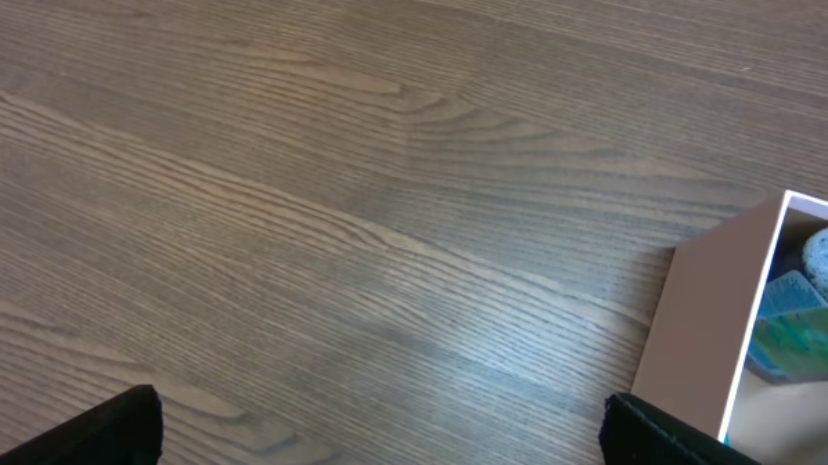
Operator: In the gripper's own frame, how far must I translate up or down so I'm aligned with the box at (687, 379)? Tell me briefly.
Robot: Shift 9.6 cm down.
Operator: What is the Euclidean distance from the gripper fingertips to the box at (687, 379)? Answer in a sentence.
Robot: The distance separating the box at (687, 379) from the fingertips is 22.0 cm.
